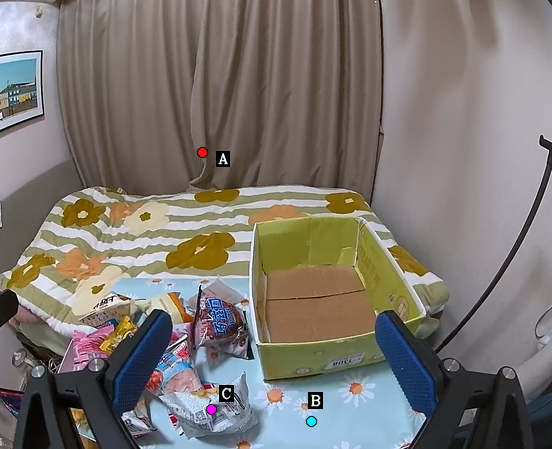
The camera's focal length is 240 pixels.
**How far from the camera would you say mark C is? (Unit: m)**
0.22

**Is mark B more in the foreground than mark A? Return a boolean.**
true

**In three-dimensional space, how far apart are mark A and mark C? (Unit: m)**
1.38

